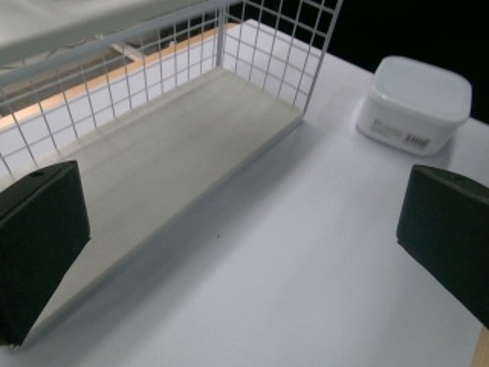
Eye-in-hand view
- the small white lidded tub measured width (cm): 11
